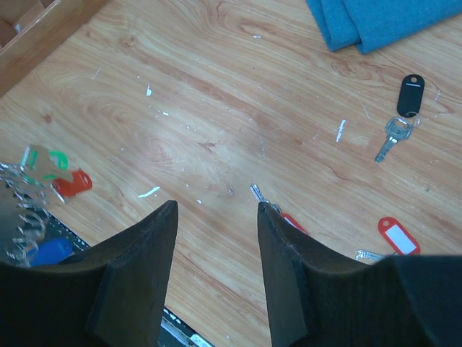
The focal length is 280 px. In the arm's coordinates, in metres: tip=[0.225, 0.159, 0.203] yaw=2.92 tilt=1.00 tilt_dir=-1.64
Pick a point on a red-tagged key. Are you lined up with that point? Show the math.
Red-tagged key: at (392, 229)
Spot straight below the gripper: (261, 206)
Offset right in the picture ≈ 0.139 m
Offset up in the picture ≈ -0.025 m
Picture right, in the arm's axes = (cos(yaw), sin(yaw)) = (cos(2.92), sin(2.92)) = (-0.976, 0.220)
Picture up, in the arm's axes = (-sin(yaw), cos(yaw)) = (-0.220, -0.976)
Move = offset right · picture right + offset up · picture up = 0.139 · (-0.976, 0.220) + (-0.025) · (-0.220, -0.976) = (-0.130, 0.055) m
New position = tip + move = (0.225, 0.159) + (-0.130, 0.055) = (0.095, 0.214) m
Distance to move = √((-0.130)² + 0.055²) = 0.141 m
Lined up (within 0.02 m)? 0.141 ≥ 0.02, so no
